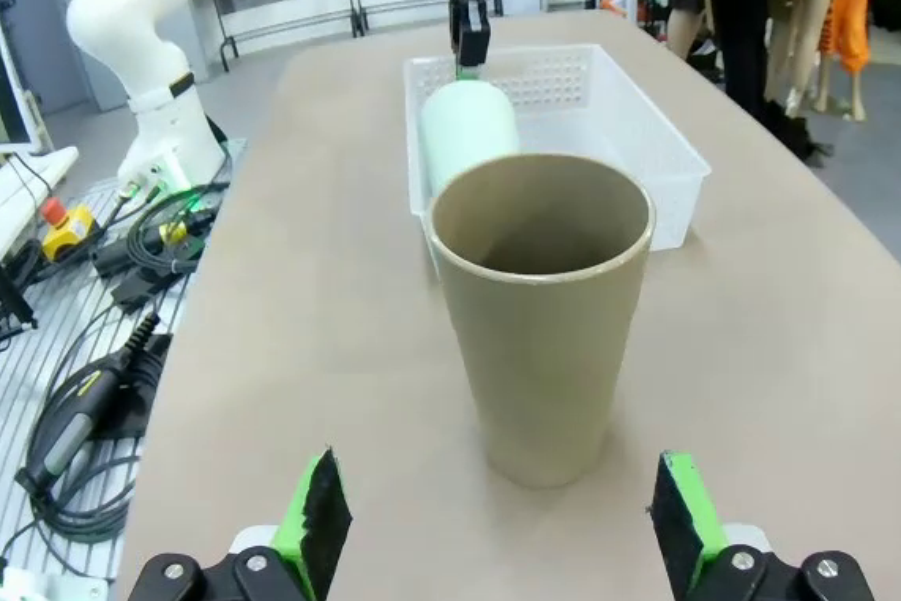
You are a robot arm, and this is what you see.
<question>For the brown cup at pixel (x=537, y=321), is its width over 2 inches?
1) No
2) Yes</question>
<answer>2) Yes</answer>
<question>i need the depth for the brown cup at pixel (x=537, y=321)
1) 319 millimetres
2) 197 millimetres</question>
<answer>2) 197 millimetres</answer>
